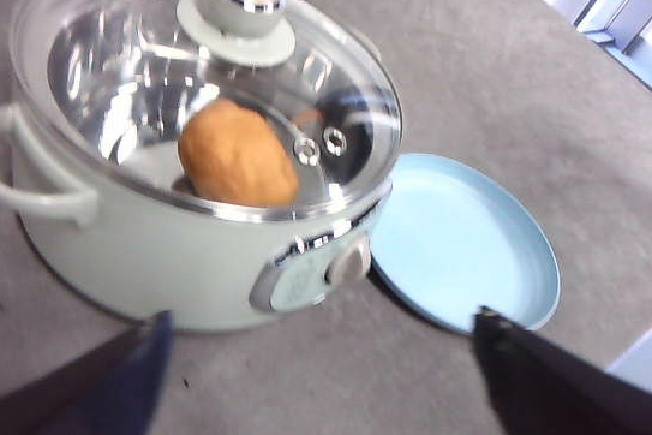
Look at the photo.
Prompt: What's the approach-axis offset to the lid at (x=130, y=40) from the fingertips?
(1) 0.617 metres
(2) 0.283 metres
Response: (2)

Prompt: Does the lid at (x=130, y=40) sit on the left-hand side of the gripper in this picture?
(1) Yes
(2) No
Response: (1)

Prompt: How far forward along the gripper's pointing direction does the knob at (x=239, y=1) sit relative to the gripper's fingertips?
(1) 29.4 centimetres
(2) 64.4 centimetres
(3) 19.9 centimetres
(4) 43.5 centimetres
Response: (3)

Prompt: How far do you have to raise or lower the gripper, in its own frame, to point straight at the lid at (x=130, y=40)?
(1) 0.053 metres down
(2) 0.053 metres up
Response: (2)

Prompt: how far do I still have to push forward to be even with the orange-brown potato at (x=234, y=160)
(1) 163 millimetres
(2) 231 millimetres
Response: (2)

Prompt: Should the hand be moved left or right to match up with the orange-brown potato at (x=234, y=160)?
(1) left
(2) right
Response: (1)

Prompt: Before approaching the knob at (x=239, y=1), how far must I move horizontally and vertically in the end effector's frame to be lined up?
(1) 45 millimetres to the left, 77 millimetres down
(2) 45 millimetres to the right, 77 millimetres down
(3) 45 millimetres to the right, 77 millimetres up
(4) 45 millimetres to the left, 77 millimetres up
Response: (4)

